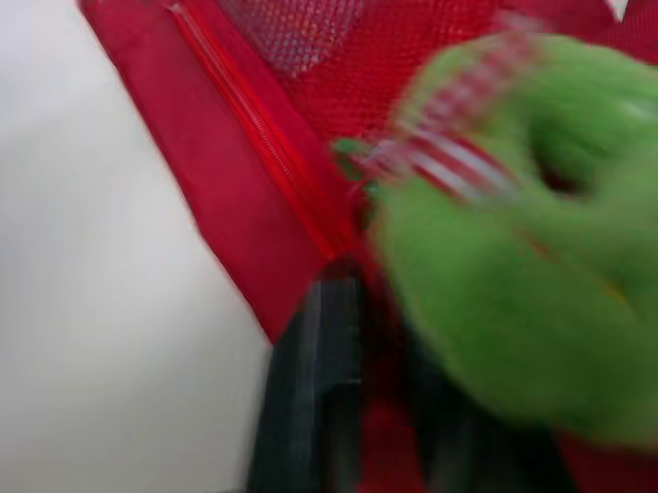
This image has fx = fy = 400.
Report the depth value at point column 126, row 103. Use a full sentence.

The camera is separated from point column 126, row 103 by 17.4 cm.

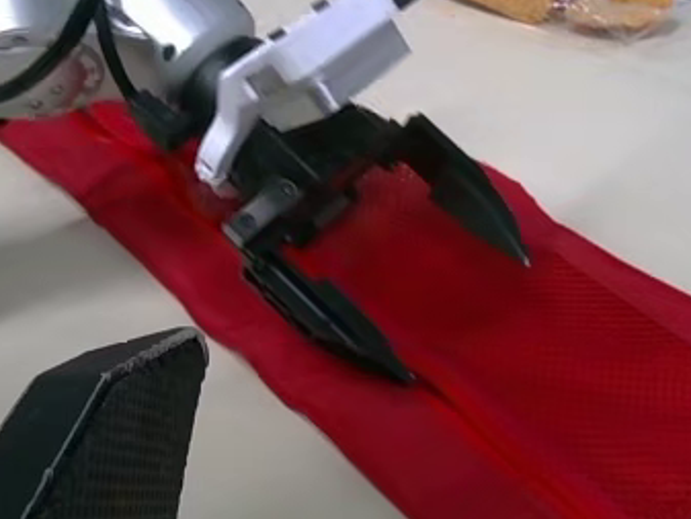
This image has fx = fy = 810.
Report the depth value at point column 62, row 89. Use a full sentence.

The camera is separated from point column 62, row 89 by 31.4 cm.

